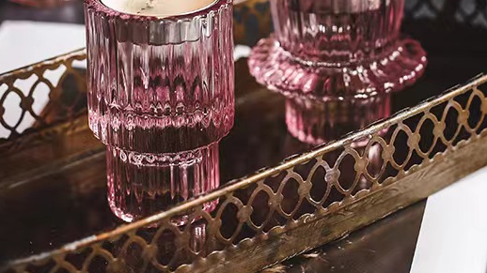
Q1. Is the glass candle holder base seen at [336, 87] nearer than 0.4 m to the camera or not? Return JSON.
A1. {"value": false}

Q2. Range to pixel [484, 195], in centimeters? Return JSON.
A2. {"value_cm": 66.1}

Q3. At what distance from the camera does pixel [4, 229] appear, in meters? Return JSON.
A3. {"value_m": 0.632}

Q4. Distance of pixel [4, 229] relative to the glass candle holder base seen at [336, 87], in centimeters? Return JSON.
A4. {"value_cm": 12.3}

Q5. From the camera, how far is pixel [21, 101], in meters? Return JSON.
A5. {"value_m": 0.686}

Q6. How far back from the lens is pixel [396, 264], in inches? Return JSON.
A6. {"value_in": 24.6}

